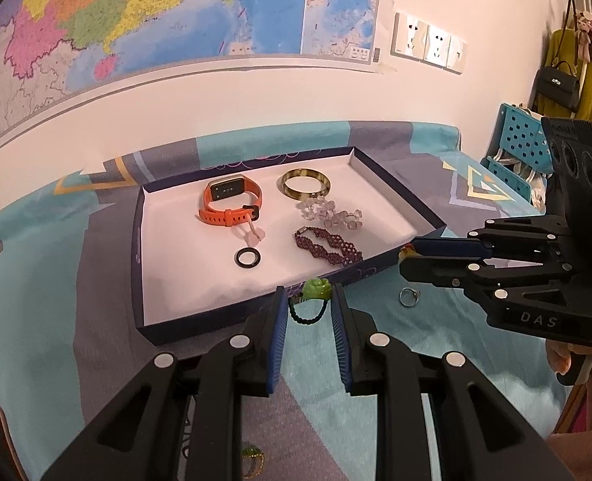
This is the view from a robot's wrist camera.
Input: the depth at the spot at pixel (518, 227)?
(a) 0.250 meters
(b) 0.132 meters
Output: b
Input: The white floor at pixel (182, 276): less than 0.1 meters from camera?
(a) No
(b) Yes
Output: a
Input: Tell me how far into the scene the green carved stone at pixel (312, 296) sits, measured from the camera.
(a) 0.234 meters
(b) 0.126 meters
Output: b
